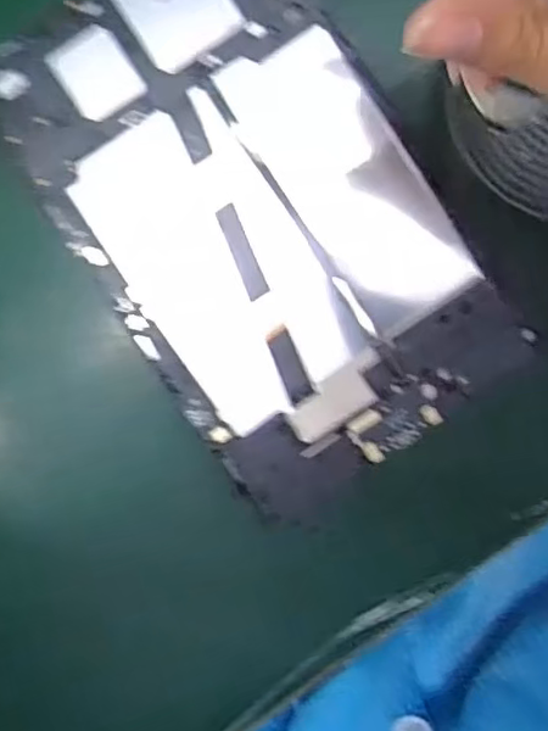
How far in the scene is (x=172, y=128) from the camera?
318 mm

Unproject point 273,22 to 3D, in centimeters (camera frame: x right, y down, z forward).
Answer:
(0.0, -15.0, 31.1)

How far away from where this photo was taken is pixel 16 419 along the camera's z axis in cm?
45.3

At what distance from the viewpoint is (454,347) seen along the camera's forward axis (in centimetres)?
32.7

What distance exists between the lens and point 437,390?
33.0 cm

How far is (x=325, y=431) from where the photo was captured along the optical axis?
336 millimetres

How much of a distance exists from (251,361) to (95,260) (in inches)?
3.21

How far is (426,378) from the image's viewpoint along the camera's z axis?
1.081ft

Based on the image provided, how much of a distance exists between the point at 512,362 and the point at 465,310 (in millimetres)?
33

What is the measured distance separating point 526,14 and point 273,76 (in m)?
0.175

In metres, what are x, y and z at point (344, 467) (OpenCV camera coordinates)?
(0.033, 0.045, 0.342)

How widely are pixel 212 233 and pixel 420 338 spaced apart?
104mm

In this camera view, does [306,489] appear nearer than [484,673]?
Yes

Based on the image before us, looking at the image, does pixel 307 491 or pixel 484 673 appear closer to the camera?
pixel 307 491

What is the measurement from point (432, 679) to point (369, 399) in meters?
0.179

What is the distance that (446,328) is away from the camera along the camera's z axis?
32.6 cm

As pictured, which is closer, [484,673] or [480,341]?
[480,341]

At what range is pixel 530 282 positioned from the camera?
1.042ft

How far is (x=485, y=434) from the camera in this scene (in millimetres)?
340

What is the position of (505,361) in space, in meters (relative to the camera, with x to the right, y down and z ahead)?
(0.106, -0.003, 0.330)

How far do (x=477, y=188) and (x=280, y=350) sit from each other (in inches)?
4.47
